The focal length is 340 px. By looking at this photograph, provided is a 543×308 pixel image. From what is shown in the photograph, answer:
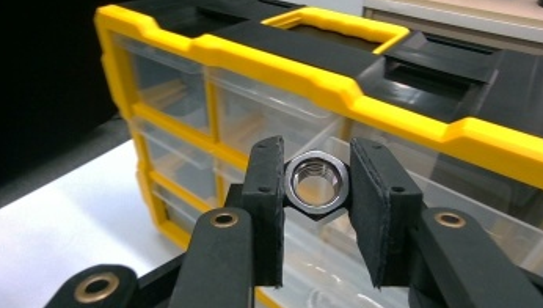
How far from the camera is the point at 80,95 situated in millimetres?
1446

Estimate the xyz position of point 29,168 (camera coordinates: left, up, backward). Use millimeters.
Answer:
(1013, -61, -1474)

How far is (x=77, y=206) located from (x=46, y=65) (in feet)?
3.290

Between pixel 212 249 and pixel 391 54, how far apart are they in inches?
8.60

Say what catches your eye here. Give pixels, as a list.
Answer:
- open drawer (477, 206)
- shiny hex nut (317, 183)

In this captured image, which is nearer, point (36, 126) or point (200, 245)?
point (200, 245)

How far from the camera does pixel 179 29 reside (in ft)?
0.950

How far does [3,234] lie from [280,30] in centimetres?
49.8

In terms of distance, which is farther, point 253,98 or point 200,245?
point 253,98

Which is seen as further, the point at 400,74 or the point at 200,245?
the point at 400,74

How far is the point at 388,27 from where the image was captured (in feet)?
0.961

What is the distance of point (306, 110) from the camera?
220 mm

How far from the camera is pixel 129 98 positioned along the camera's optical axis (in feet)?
1.212

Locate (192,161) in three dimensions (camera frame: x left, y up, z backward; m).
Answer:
(0.077, -0.007, -0.338)

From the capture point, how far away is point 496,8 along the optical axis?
3.629 feet

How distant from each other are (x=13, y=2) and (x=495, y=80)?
4.676 feet

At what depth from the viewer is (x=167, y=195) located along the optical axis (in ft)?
1.400

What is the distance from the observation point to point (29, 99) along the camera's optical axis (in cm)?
130.6
